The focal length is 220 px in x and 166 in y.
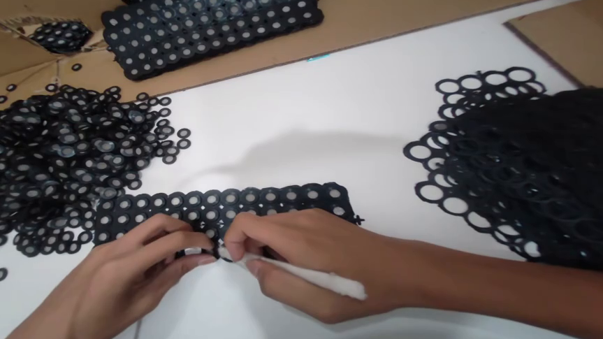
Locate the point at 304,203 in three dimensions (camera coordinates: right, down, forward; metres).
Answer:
(0.001, 0.047, 0.250)

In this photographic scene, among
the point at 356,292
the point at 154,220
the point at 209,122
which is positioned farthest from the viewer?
the point at 209,122

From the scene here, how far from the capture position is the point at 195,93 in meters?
0.278

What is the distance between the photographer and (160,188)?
0.820ft

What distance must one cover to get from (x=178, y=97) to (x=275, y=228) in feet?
0.885

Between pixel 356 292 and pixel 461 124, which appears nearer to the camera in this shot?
pixel 356 292

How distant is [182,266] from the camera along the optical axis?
20.3cm

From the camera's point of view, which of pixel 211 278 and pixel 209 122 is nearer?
pixel 211 278

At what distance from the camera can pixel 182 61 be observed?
0.875 ft

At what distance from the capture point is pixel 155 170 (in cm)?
25.5

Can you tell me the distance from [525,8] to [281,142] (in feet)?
1.176

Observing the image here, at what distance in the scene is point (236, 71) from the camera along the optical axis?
284 mm

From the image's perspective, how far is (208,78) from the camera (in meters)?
0.281

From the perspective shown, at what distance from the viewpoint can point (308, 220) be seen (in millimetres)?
190

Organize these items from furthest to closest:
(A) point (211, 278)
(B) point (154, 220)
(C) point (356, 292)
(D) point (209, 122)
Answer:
(D) point (209, 122) → (A) point (211, 278) → (B) point (154, 220) → (C) point (356, 292)

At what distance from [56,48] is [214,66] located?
0.980 feet

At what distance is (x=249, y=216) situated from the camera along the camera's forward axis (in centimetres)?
17.6

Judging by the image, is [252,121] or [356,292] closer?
[356,292]

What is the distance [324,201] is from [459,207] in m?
0.123

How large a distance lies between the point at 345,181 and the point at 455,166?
107 mm

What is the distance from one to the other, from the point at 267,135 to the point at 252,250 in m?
0.163

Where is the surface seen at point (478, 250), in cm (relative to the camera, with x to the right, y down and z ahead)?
(15.0, 9.1, 24.8)

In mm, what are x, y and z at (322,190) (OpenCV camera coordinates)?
(20, 28, 254)
